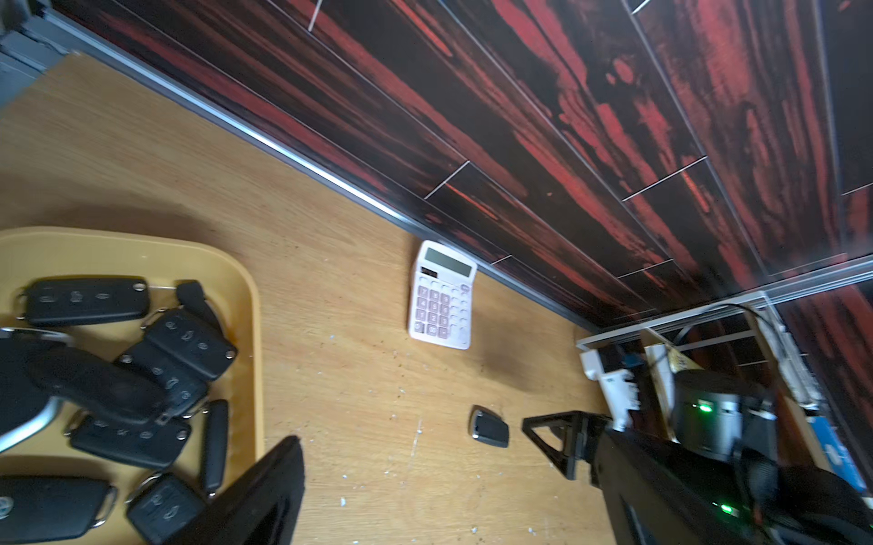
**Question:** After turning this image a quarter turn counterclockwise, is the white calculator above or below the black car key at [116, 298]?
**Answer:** Above

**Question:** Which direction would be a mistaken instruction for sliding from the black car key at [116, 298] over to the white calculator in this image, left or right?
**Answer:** Left

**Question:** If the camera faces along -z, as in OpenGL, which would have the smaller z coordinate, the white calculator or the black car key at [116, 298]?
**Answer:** The white calculator

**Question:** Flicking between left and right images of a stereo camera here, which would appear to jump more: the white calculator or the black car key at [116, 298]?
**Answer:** The black car key

